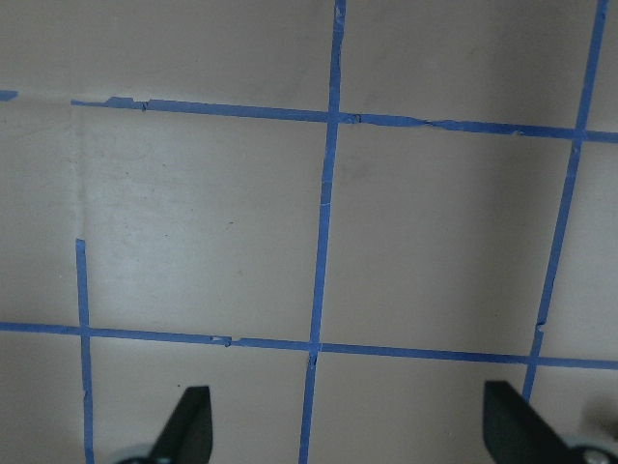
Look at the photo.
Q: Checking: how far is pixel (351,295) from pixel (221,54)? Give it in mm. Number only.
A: 269
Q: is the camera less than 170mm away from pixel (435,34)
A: no
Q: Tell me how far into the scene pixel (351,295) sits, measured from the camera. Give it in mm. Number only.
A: 473
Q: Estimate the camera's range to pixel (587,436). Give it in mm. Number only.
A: 510
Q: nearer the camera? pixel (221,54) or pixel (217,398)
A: pixel (221,54)
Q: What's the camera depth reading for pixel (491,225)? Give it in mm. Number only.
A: 455
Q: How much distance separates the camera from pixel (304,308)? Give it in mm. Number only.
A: 477
